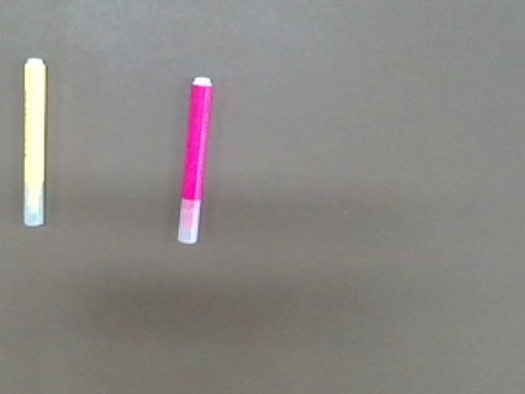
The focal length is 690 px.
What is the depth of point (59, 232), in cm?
56.0
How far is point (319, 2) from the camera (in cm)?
53.5
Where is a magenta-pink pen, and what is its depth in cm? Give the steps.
Pixel: (202, 87)
Edges: (188, 243), (203, 77)
Apparent size = sqrt((203 - 188)^2 + (243 - 77)^2) = 167 px
Physical size: about 13.4 cm
Distance = focal length * physical size / apparent size = 690 * 13.4 / 167 = 55.4 cm
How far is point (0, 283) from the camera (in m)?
0.566
